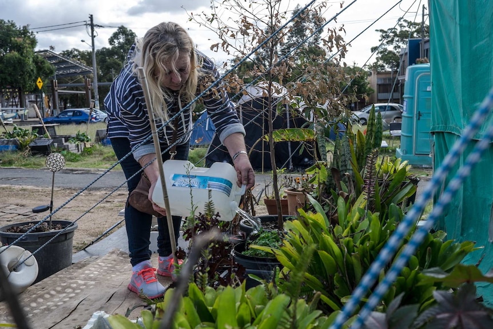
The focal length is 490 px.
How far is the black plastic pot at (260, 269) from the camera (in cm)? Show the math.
Opposite edges: (239, 243), (258, 284)
Real size ≈ 21.4 cm
Size in the image = √((258 - 239)² + (284 - 243)²) = 45 px
Distance from the camera = focal length × real size / size in the image = 490 × 21.4 / 45 = 233.0 cm
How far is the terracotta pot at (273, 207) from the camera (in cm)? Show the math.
Opposite edges: (264, 203), (287, 203)
Real size ≈ 20.5 cm
Size in the image = 287 - 264 = 23 px
Distance from the camera = focal length × real size / size in the image = 490 × 20.5 / 23 = 436.7 cm
